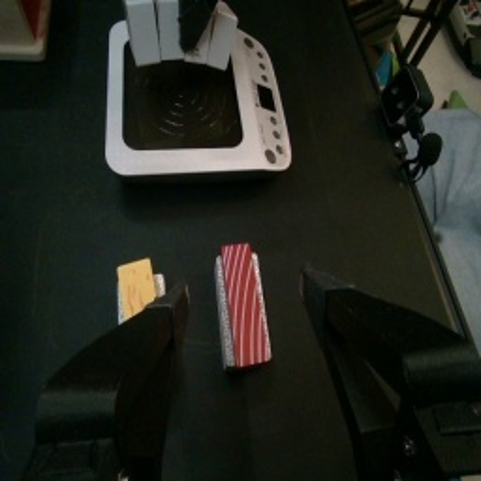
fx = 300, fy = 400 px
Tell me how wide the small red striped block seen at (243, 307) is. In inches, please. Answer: 1.4 in
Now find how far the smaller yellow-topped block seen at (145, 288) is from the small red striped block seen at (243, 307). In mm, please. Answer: 73 mm
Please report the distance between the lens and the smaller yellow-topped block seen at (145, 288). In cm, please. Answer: 21.2 cm
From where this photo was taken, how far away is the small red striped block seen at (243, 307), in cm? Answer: 22.8 cm
